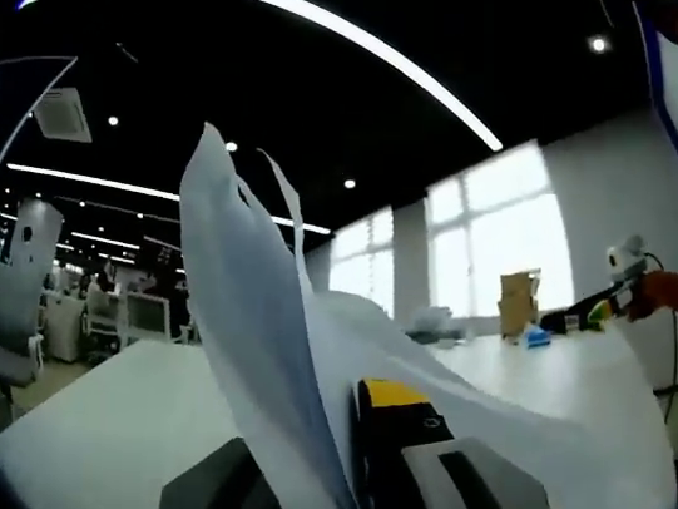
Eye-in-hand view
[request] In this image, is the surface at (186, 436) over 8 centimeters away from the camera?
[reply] yes
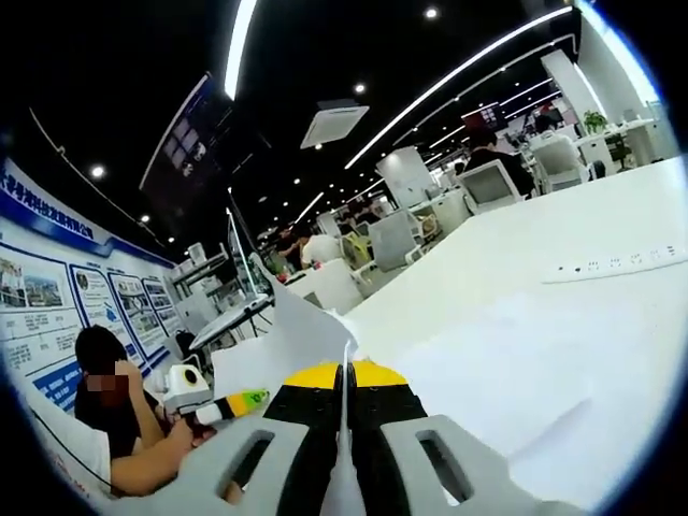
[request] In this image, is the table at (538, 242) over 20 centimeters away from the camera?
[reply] yes
